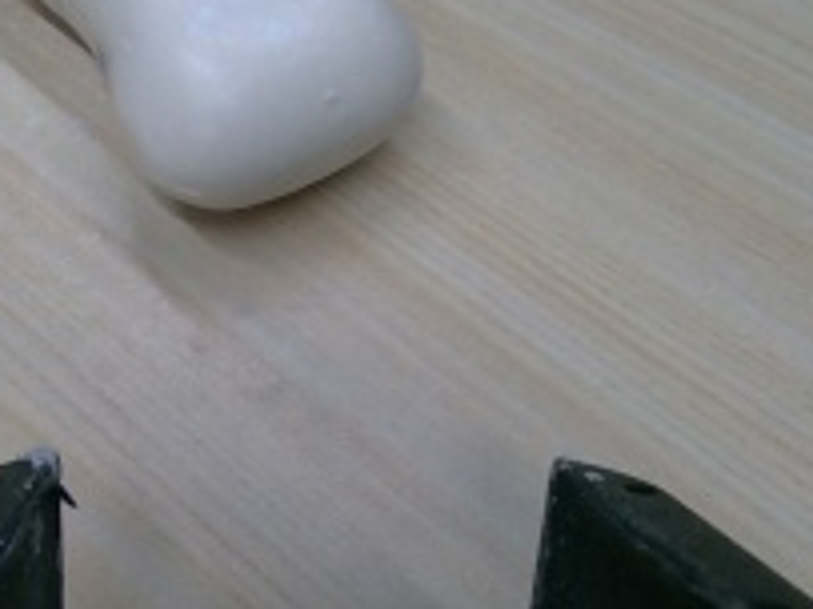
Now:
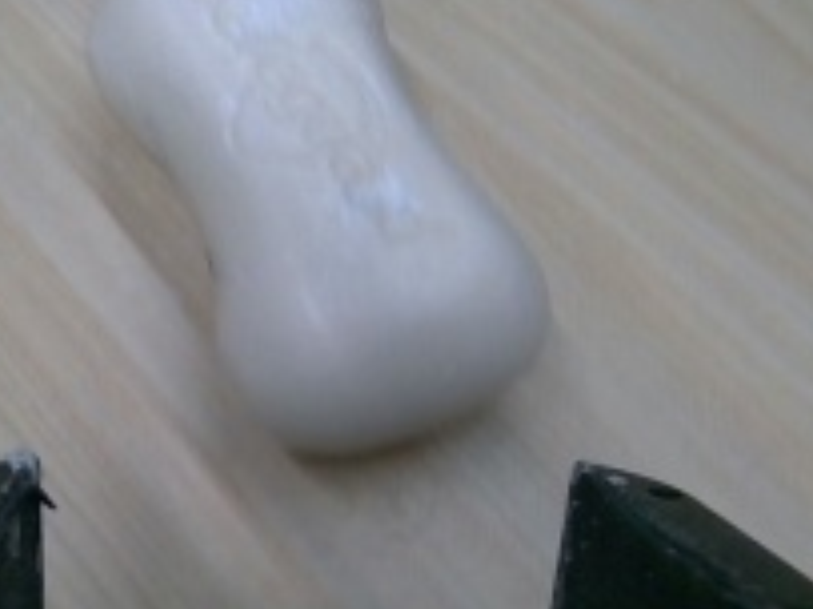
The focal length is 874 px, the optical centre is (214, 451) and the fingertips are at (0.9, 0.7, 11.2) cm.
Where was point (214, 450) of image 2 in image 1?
[129, 241]
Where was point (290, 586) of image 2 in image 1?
[216, 344]
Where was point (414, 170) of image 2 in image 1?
out of view
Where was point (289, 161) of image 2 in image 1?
out of view
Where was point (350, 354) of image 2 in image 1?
[236, 94]
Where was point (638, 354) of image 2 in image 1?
[521, 118]
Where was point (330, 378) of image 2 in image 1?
[222, 121]
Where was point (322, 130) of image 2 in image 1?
out of view
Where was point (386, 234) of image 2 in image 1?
out of view
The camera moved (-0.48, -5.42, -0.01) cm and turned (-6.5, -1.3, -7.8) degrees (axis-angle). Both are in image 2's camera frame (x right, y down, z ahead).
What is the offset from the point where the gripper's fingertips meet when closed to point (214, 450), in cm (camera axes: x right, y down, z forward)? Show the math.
In image 1: (129, 241)
Lens distortion: small
Without the rotation = (129, 241) rotated by (6.5, 1.3, 7.8) degrees = (183, 125)
Parallax in y = 125 - 450 = -325 px
Pixels from centre = 125 - 451 = -326 px
Depth = (focal length * move down - pixels from centre * move ahead) / parallax = (874 * (-5.42) - (-326) * (-0.01)) / (-325) = (-4737.08 - 3.26) / (-325) = -4740.34 / (-325) = 14.6 cm
Right of the camera = (x - centre x) * depth / focal length = (214 - 214) * 14.6 / 874 = 0.0 cm
Down from the camera = (y - centre y) * depth / focal length = (450 - 451) * 14.6 / 874 = 0.0 cm
Offset = (right, down, depth) - fingertips = (0.0, 0.0, 14.6) - (0.9, 0.7, 11.2) = (-0.9, -0.7, 3.4) cm
Between the fingers? no
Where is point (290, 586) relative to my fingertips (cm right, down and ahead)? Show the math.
In image 1: (216, 344)
Lens distortion: small
Without the rotation = (216, 344) rotated by (6.5, 1.3, 7.8) degrees = (258, 244)
Parallax in y = 244 - 586 = -342 px
Pixels from centre = 244 - 451 = -207 px
Depth = (focal length * move down - pixels from centre * move ahead) / parallax = (874 * (-5.42) - (-207) * (-0.01)) / (-342) = (-4737.08 - 2.07) / (-342) = -4739.15 / (-342) = 13.9 cm
Right of the camera = (x - centre x) * depth / focal length = (290 - 214) * 13.9 / 874 = 1.2 cm
Down from the camera = (y - centre y) * depth / focal length = (586 - 451) * 13.9 / 874 = 2.1 cm
Offset = (right, down, depth) - fingertips = (1.2, 2.1, 13.9) - (0.9, 0.7, 11.2) = (0.3, 1.4, 2.7) cm
Between the fingers? no
